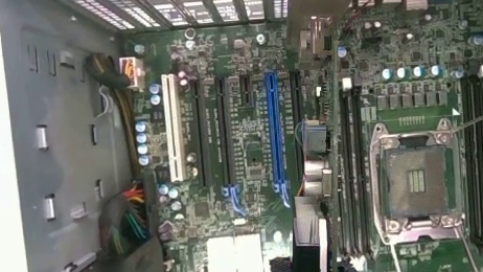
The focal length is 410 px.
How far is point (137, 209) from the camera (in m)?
0.32
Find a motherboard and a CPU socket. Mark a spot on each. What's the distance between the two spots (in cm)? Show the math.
Motherboard: at (409, 110), depth ≈ 34.7 cm
CPU socket: at (415, 170), depth ≈ 34.7 cm
Offset across the image ≈ 5.1 cm
Depth offset = 34.7 − 34.7 = 0.0 cm
Distance = √(offset across the image² + depth offset²) = √(5.1² + 0.0²) = 5.1 cm
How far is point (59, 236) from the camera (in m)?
0.23
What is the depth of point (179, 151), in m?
0.33
